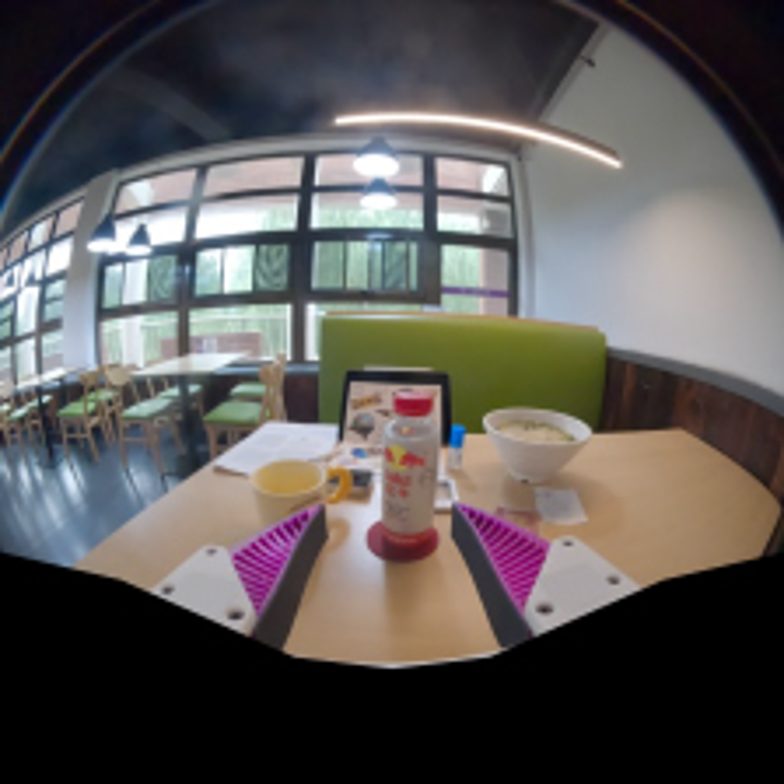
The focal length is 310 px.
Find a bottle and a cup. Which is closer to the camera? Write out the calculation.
Bottle: at (411, 446), depth: about 29.4 cm
Cup: at (299, 477), depth: about 36.2 cm
Comparison: 29.4 < 36.2
Answer: bottle
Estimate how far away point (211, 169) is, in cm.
228.9
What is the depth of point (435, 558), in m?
0.307
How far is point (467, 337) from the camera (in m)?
1.189
